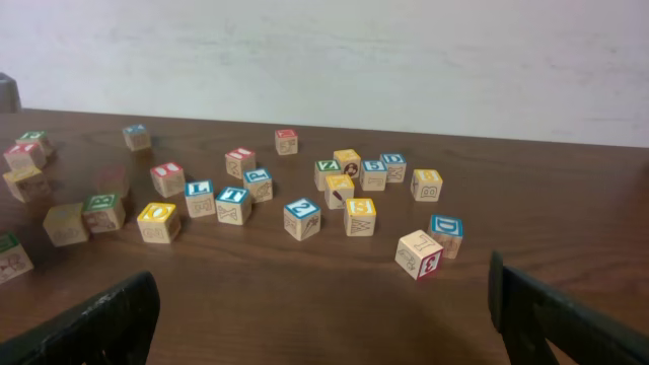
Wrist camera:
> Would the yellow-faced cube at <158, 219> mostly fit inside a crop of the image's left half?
Yes.
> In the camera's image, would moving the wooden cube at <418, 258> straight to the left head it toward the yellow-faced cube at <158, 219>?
Yes.
